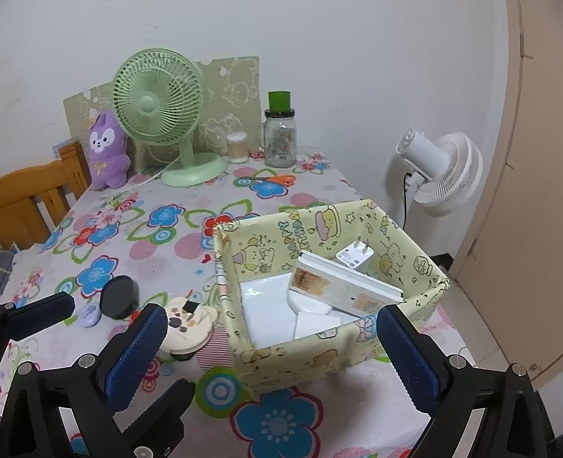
camera depth of the surface at (306,231) = 295 millimeters
the surface at (62,169) camera range = 554 millimeters
d(the surface at (128,70), the surface at (323,303)) = 530 millimeters
farther target (the surface at (128,70), the surface at (394,434)) = The surface at (128,70)
lens-to-surface at (323,303) distance = 270 millimeters
Euclidean distance the surface at (466,142) to the surface at (306,231) = 636 millimeters
nearer to lens (the surface at (466,142) / the surface at (308,314)) = The surface at (308,314)
point-to-point distance the surface at (62,169)–the surface at (308,314) = 809 millimeters
